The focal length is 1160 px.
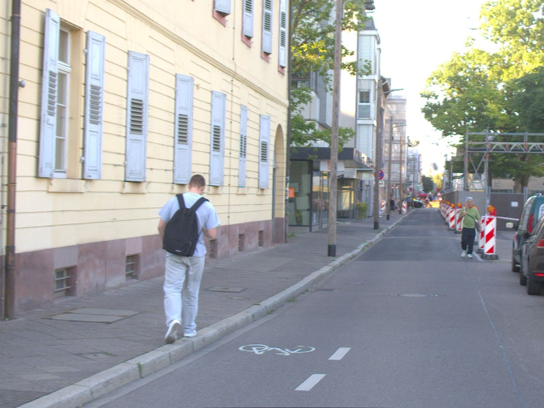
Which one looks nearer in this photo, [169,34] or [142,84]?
[142,84]

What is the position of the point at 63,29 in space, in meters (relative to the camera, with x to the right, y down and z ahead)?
(-2.60, -2.16, 14.55)

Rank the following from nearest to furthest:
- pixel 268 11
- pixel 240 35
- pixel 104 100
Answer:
1. pixel 104 100
2. pixel 240 35
3. pixel 268 11

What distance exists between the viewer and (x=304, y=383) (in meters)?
9.65

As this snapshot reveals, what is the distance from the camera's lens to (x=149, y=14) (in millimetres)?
18928

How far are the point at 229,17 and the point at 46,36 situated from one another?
1212cm

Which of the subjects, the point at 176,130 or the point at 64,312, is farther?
the point at 176,130

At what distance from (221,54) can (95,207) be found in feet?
30.0

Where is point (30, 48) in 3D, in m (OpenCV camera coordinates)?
(-2.83, -1.80, 13.66)

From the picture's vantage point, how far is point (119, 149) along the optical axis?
17.5 m

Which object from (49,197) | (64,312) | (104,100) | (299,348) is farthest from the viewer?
(104,100)

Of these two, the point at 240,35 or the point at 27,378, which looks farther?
the point at 240,35

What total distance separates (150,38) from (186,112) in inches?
114

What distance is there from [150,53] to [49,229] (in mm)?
4951

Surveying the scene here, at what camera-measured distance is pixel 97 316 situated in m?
13.4

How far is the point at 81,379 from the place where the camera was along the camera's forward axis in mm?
9144

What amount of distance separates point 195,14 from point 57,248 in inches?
351

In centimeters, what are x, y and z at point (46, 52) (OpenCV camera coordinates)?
(-274, -183, 1420)

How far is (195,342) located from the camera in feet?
38.8

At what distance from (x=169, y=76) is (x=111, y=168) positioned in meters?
4.00

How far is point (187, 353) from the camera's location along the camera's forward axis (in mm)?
11417

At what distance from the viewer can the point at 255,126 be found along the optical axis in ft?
98.3

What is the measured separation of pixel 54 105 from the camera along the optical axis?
46.8ft
